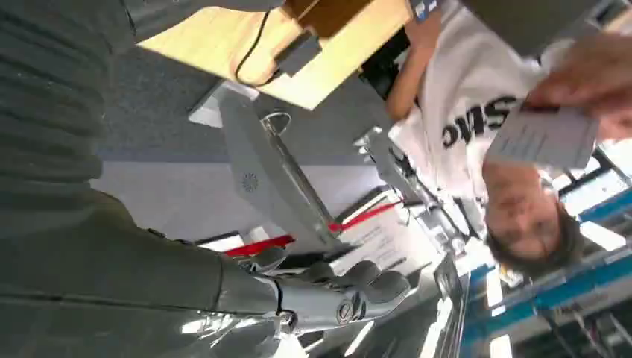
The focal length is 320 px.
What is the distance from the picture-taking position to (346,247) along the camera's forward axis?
1475 mm
